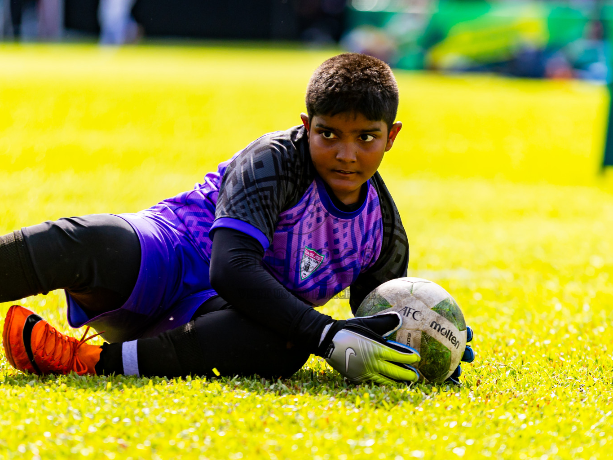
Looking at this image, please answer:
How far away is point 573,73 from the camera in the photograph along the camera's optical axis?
44.0 metres

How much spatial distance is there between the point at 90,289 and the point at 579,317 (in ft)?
15.5

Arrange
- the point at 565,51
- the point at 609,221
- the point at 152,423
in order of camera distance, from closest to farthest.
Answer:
the point at 152,423, the point at 609,221, the point at 565,51

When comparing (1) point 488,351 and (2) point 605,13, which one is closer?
(1) point 488,351

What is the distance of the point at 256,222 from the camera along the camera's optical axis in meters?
6.55

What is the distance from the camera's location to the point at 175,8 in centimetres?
5516

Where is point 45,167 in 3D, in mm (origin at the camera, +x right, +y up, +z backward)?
(-3581, 852, -21517)

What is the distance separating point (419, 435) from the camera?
5.48 m

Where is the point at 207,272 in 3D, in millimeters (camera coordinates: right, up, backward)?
(-453, -192, -7199)

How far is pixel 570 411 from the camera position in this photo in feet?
20.6

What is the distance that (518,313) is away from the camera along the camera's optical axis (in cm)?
1068

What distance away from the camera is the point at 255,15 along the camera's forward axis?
190 ft

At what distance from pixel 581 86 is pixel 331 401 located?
3873 centimetres

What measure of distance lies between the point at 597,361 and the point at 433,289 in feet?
4.76

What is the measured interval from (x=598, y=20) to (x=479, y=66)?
381 centimetres

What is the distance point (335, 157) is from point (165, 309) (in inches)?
43.3

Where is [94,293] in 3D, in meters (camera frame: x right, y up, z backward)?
(-0.91, -0.27, -6.72)

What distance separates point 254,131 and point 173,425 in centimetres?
2277

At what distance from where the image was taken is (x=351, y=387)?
21.5ft

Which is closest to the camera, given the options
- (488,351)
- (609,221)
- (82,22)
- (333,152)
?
(333,152)

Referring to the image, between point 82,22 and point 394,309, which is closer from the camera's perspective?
point 394,309

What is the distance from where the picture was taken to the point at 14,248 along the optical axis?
251 inches

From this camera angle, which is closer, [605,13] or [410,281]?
[410,281]
